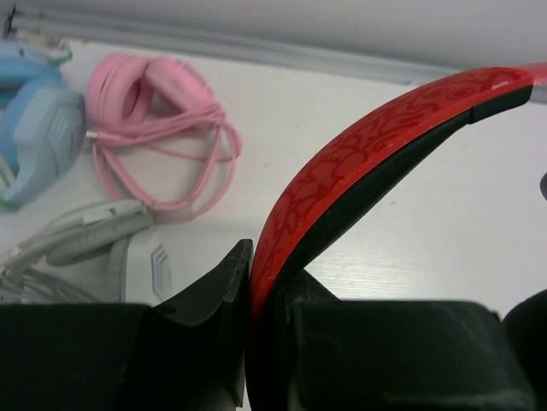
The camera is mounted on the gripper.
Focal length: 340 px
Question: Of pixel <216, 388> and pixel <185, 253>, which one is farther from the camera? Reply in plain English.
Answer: It's pixel <185, 253>.

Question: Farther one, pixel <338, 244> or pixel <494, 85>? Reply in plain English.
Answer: Pixel <338, 244> is deeper.

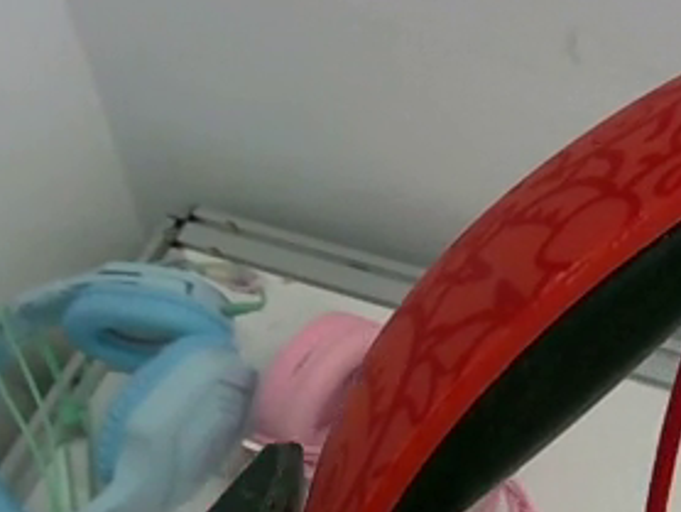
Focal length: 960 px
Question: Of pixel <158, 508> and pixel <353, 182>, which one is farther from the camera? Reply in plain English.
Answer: It's pixel <353, 182>.

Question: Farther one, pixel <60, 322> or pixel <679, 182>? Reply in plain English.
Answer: Pixel <60, 322> is deeper.

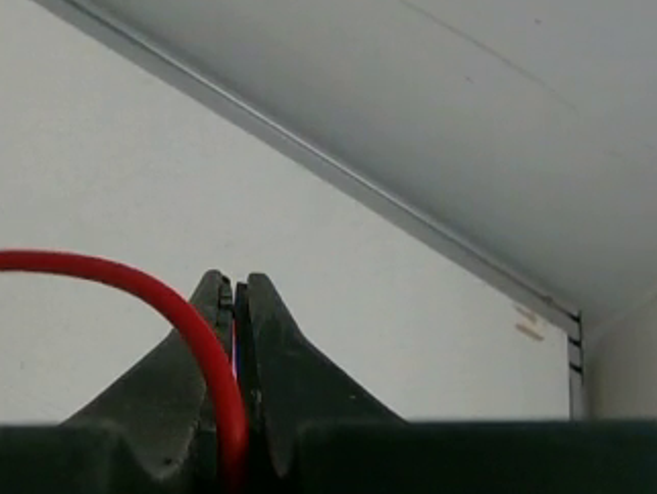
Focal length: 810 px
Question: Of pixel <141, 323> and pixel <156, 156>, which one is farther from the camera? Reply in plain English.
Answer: It's pixel <156, 156>.

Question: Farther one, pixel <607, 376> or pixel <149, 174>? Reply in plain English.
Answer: Pixel <607, 376> is deeper.

